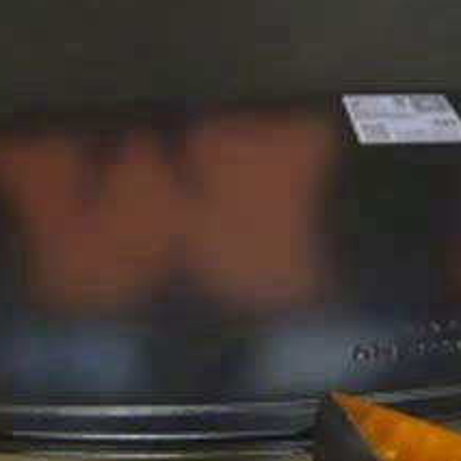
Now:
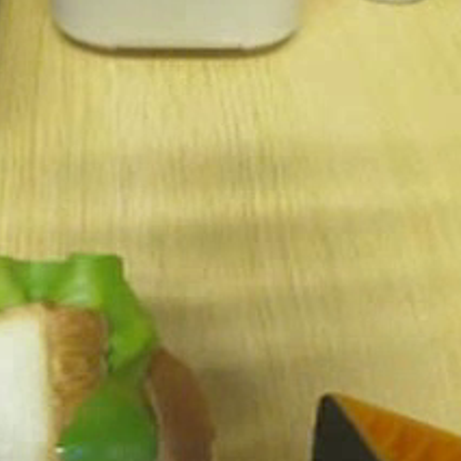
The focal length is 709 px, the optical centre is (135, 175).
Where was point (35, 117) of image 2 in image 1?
out of view
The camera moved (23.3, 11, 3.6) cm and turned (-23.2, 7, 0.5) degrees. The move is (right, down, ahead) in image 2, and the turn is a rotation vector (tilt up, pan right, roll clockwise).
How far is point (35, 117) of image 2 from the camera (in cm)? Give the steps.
Match in image 1: out of view, so can't triangulate
Depth ≈ 31.5 cm
